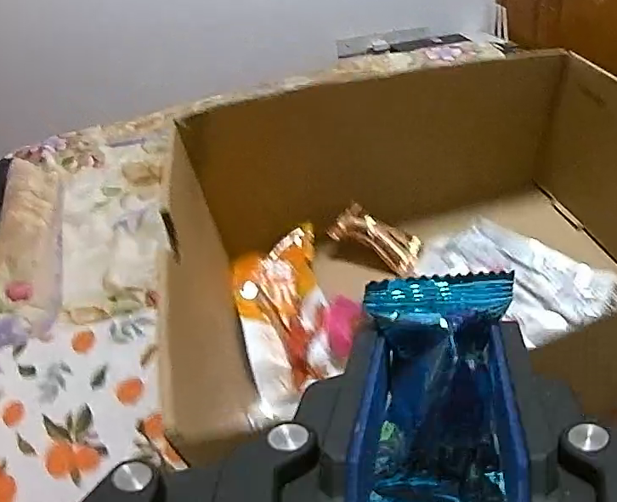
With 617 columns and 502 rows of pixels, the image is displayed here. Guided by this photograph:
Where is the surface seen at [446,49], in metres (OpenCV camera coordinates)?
(0.381, -0.578, 1.384)

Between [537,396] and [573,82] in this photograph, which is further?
[573,82]

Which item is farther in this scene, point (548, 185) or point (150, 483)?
point (548, 185)

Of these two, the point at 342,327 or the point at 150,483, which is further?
the point at 342,327

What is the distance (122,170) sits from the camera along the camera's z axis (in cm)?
110.3

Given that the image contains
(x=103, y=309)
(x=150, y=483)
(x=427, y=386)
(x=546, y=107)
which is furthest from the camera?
(x=103, y=309)

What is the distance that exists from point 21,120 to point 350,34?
1.41m

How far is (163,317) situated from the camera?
0.19m

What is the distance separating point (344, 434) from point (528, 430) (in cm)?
3.0

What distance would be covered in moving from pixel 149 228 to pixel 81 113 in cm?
125.8

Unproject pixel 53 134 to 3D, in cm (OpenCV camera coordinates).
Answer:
(-106.7, -43.2, 192.2)

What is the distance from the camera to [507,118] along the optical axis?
0.37 metres

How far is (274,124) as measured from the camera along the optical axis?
34.3 cm

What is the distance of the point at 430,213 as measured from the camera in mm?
410

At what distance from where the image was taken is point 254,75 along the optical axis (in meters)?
2.03

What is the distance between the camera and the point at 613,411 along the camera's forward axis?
0.24m

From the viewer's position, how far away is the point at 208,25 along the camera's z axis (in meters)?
1.85

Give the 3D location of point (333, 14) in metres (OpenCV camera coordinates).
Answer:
(0.067, -0.934, 1.945)

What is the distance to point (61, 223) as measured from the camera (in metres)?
0.94

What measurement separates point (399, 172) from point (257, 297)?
0.14 meters

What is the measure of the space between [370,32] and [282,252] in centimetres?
190.8

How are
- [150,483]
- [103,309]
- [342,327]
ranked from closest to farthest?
[150,483] → [342,327] → [103,309]

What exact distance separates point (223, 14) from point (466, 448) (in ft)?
6.55
